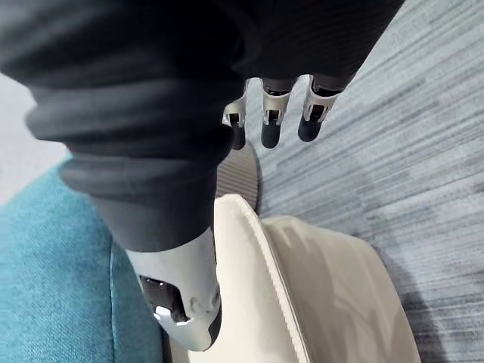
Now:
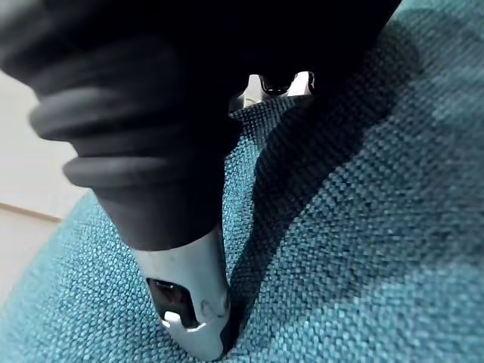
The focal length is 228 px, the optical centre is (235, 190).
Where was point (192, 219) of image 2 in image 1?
on the gripper
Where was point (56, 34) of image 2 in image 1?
on the gripper
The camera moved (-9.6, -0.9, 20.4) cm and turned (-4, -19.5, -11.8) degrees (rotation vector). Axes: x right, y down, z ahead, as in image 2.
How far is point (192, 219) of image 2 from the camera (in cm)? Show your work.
In image 1: it moves with the camera, so can't triangulate
Estimated depth: about 6.7 cm
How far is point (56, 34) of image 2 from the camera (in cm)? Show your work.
In image 1: it moves with the camera, so can't triangulate
Estimated depth: about 3.9 cm
